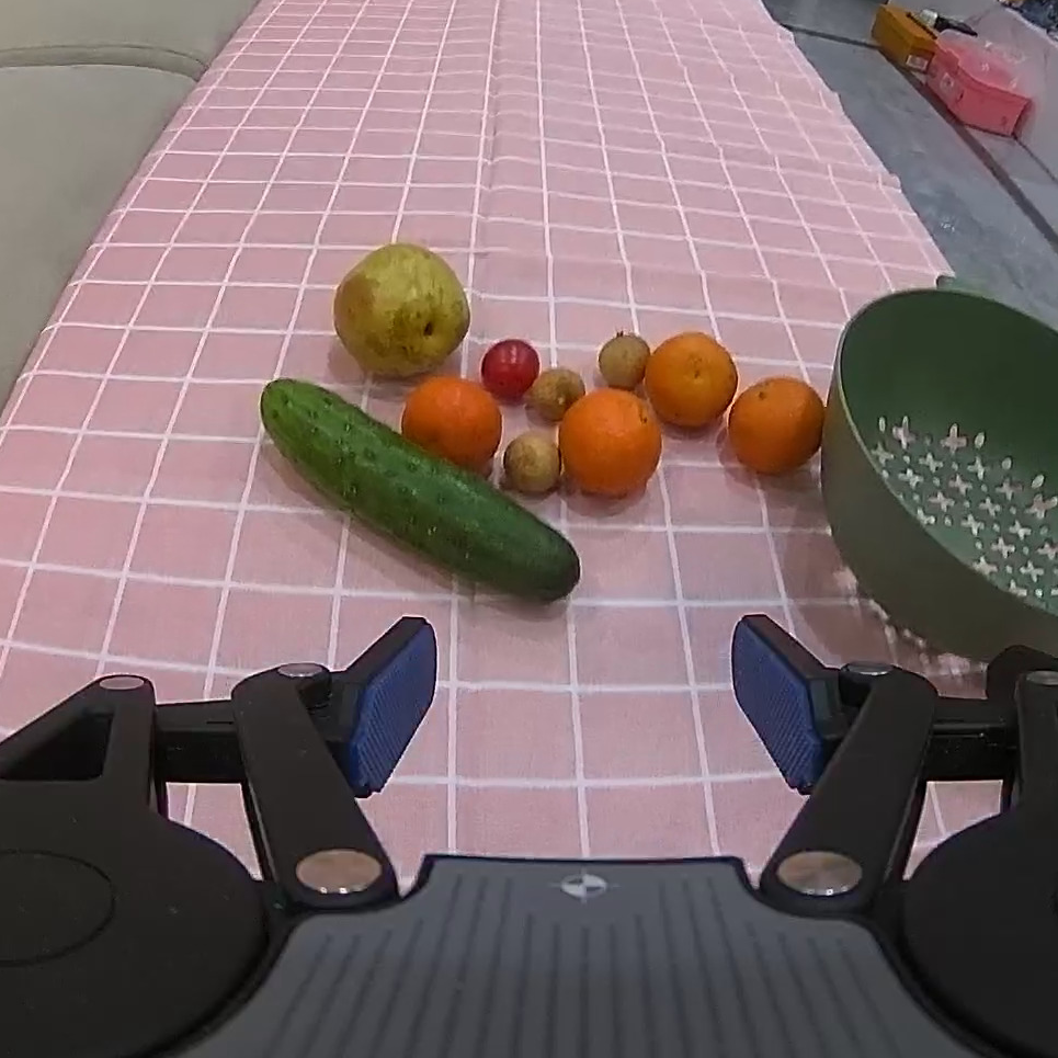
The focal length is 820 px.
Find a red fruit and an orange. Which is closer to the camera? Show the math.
Red fruit: pixel (508, 367), depth ≈ 38.6 cm
Orange: pixel (611, 442), depth ≈ 34.0 cm
Comparison: 34.0 < 38.6
Closer to the camera: orange
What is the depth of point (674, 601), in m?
0.334
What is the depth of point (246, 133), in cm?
54.4
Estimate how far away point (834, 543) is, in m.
0.336
